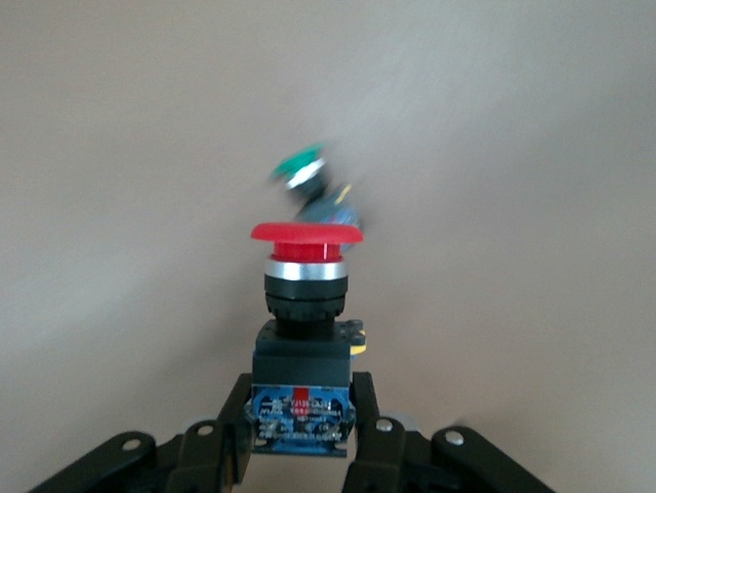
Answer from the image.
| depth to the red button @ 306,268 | 13.6 centimetres |
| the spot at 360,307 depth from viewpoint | 33.9 centimetres |
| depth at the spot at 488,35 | 30.0 centimetres |
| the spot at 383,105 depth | 30.9 centimetres |
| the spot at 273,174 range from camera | 31.7 centimetres |
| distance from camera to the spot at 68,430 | 35.7 centimetres |
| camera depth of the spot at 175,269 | 33.2 centimetres |
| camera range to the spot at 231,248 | 32.9 centimetres |
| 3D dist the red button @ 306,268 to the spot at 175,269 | 23.0 centimetres |
